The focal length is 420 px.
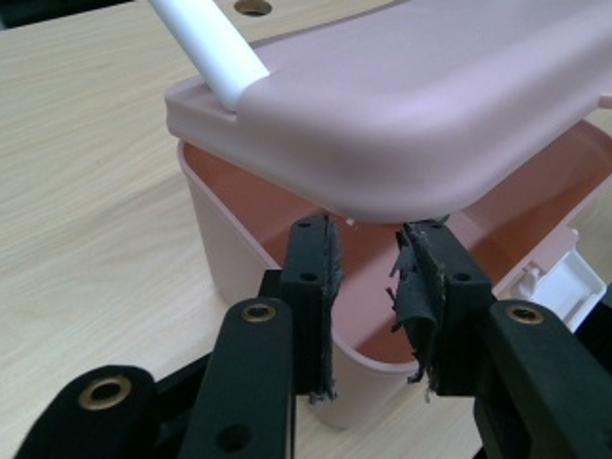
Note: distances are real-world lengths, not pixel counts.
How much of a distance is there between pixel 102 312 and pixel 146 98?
0.23 m

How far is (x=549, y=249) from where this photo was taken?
0.18m

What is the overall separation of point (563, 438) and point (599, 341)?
0.41 metres

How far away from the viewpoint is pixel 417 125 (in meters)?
0.09

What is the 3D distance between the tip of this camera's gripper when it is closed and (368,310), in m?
0.19

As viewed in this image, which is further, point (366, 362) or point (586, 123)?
point (586, 123)

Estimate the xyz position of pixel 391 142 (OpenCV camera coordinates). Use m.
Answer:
(0.018, -0.018, 0.087)

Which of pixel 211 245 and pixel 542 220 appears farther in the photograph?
pixel 542 220

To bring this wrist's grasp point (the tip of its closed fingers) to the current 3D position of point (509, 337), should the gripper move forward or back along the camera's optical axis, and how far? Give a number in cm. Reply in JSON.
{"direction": "back", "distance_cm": 5.0}

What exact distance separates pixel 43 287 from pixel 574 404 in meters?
0.32

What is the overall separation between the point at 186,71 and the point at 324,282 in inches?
17.13

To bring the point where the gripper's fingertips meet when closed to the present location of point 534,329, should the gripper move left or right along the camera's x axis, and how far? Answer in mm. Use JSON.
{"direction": "right", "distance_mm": 20}

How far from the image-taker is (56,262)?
0.30 metres

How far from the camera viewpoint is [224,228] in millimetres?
195

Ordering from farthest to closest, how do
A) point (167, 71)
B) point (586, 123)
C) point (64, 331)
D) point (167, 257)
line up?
1. point (167, 71)
2. point (167, 257)
3. point (64, 331)
4. point (586, 123)

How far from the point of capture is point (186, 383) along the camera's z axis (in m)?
0.07

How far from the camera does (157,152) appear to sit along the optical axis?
0.38 metres

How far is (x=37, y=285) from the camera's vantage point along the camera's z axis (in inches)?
11.48

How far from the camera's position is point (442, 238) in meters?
0.09

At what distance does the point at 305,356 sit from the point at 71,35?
0.53m

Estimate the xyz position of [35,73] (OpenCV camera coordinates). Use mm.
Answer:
(-270, -156, 429)

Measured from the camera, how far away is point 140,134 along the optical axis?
0.39 m

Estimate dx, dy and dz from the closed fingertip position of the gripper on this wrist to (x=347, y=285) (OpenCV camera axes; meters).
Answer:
(0.014, 0.034, 0.195)

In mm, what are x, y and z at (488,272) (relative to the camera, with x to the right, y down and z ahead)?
(144, 34, 318)

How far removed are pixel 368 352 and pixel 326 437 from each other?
0.06 meters

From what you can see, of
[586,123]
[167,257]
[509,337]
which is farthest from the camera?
[167,257]

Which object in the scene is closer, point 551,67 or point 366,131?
point 366,131
